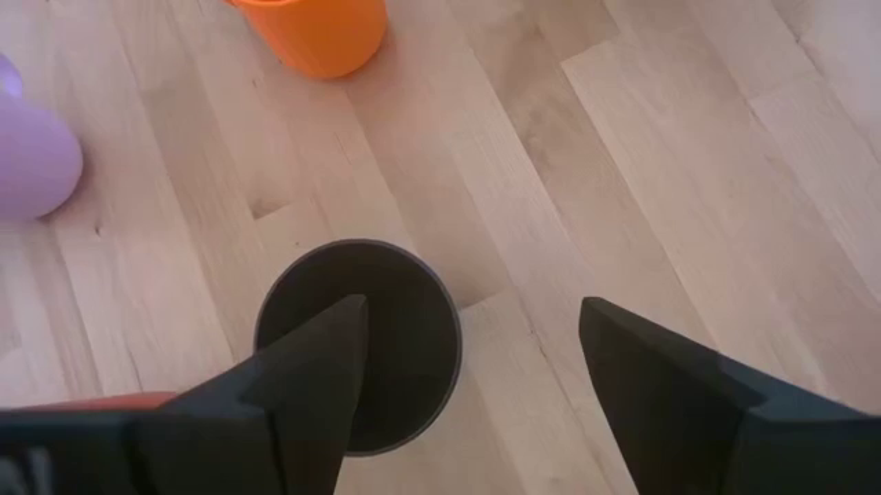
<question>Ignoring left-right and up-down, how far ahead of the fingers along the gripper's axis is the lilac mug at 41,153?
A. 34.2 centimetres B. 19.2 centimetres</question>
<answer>B</answer>
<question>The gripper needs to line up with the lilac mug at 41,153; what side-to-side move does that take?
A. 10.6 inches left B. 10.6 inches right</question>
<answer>A</answer>
